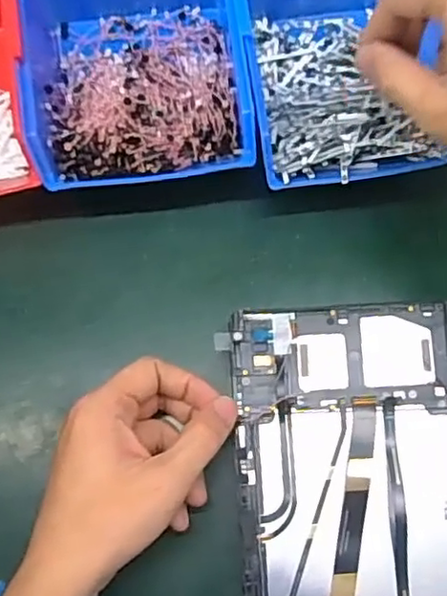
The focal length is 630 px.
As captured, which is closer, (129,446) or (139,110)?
(129,446)

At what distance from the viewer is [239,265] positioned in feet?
1.33

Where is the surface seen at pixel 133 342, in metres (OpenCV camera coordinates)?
(-0.054, 0.030, 0.397)

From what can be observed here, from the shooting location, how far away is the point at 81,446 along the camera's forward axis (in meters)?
0.31

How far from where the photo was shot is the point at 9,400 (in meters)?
0.39

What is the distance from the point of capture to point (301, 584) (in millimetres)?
324

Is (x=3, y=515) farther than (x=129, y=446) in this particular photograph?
Yes

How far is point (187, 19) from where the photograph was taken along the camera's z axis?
1.457ft

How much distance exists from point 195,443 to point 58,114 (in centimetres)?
21.3

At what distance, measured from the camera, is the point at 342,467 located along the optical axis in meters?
0.34

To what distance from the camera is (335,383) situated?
1.165 feet

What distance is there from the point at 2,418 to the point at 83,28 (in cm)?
25.3

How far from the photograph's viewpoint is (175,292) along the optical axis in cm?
40.5

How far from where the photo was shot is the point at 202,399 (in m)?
0.35

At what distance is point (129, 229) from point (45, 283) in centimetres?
6.2

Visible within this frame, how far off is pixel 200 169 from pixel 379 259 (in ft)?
0.41

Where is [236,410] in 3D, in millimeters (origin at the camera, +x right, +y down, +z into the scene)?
(7, 63, 340)

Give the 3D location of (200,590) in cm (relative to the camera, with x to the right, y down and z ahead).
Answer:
(-1.4, 17.2, 35.0)

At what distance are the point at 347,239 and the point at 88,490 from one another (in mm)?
226

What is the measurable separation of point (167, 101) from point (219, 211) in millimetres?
69
